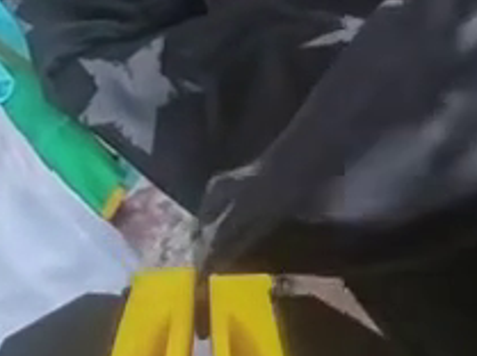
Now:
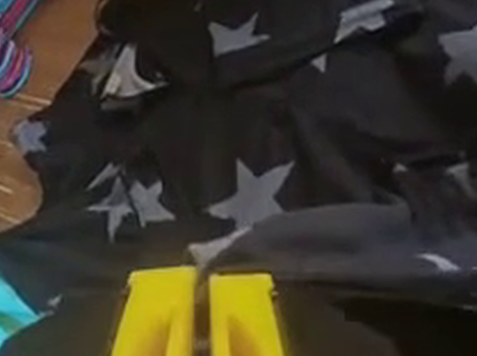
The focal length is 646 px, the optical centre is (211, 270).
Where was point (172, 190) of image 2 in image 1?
out of view
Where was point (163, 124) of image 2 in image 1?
out of view
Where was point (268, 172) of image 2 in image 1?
out of view
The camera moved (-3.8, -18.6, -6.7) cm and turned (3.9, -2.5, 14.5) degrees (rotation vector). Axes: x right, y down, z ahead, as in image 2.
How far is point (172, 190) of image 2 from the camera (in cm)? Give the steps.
Match in image 1: out of view, so can't triangulate
Depth by eye: about 62.1 cm
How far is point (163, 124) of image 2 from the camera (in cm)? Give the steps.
Match in image 1: out of view, so can't triangulate
Depth by eye: about 65.7 cm
